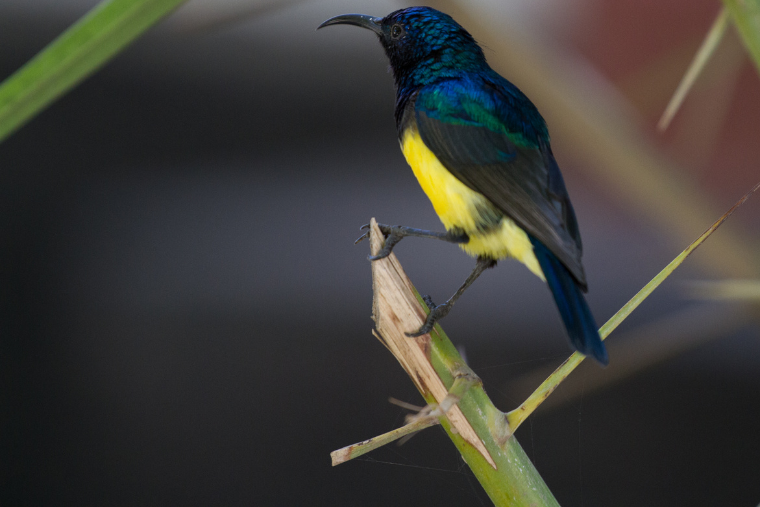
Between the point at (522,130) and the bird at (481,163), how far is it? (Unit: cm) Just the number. 1.4
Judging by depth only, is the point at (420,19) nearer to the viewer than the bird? no
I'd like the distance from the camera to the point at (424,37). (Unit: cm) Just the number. 31.8
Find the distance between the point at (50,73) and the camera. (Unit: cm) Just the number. 27.3
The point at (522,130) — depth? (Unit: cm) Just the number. 28.4
